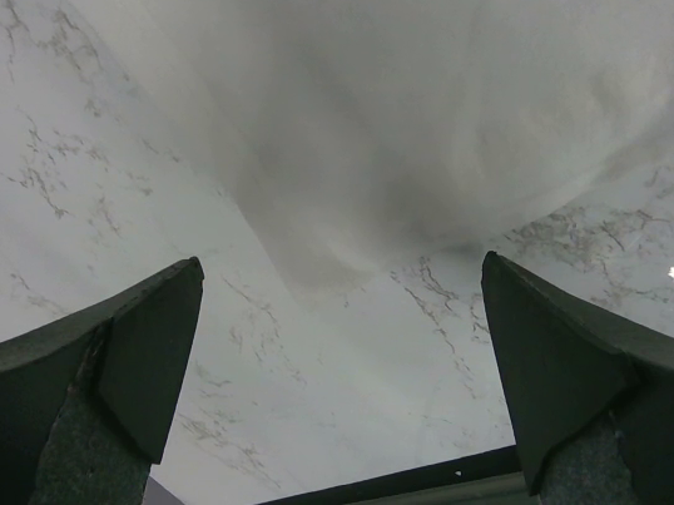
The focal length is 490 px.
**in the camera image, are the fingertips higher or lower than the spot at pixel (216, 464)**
higher

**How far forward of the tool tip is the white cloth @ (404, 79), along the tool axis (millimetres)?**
31mm

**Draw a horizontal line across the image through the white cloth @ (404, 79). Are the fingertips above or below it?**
below

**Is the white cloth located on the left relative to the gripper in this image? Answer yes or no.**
no

